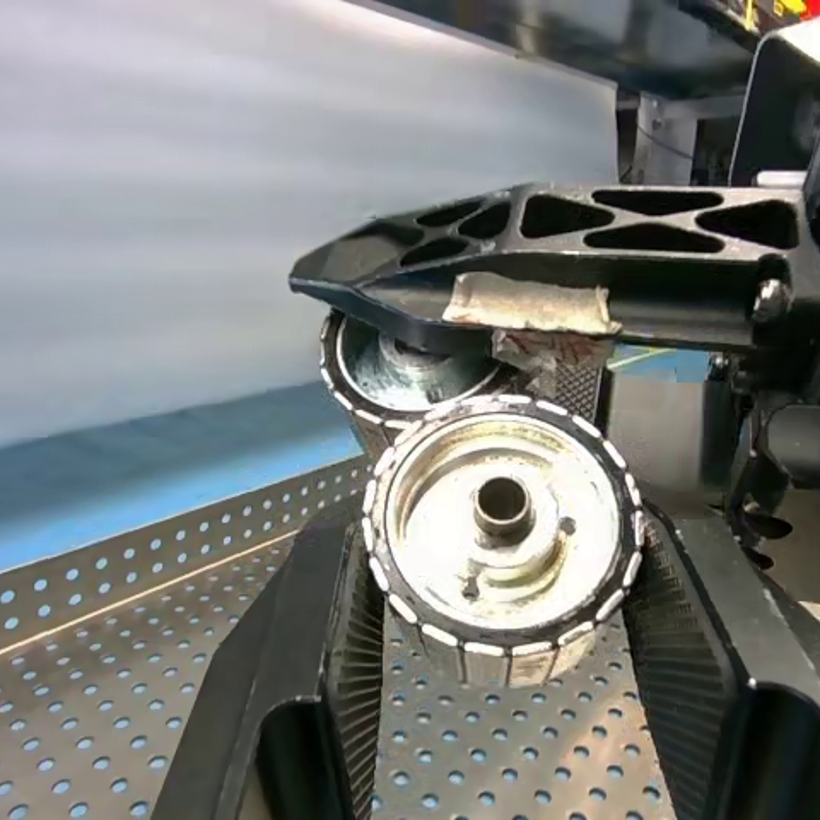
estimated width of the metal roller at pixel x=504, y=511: 34 mm
